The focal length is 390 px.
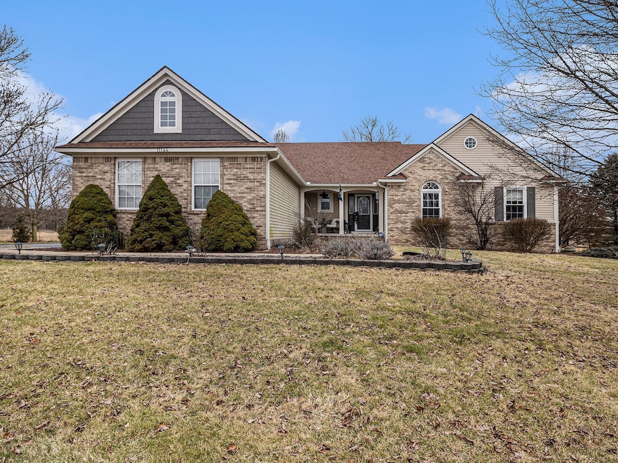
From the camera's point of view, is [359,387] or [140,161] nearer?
[359,387]

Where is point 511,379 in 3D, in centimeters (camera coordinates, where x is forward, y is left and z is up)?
(436, -226, -166)

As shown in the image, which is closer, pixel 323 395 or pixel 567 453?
pixel 567 453

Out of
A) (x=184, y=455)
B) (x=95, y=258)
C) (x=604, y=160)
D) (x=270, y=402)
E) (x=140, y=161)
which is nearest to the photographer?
(x=184, y=455)

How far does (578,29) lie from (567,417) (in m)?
5.59

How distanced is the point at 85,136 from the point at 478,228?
617 inches

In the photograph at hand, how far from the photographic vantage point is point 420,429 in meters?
3.48

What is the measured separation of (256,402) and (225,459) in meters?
0.81

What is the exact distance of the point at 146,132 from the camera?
1362 centimetres

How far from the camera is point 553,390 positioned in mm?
4160

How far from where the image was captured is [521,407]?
12.6 ft

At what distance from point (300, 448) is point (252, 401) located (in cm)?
84

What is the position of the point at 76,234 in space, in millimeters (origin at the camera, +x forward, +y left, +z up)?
(12282, 7178, -85)

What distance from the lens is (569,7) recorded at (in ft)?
19.0

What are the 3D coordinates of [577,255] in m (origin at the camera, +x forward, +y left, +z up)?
(15.64, -10.78, -0.95)

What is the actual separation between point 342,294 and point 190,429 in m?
3.94

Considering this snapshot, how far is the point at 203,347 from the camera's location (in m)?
5.02

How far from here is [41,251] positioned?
1177 centimetres

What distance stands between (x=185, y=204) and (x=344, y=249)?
5.87 meters

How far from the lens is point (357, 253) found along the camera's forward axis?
10131mm

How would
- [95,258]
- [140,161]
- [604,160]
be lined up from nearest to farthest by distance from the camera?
[604,160] < [95,258] < [140,161]

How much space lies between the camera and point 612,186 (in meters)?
6.19

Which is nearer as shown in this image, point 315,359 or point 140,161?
point 315,359
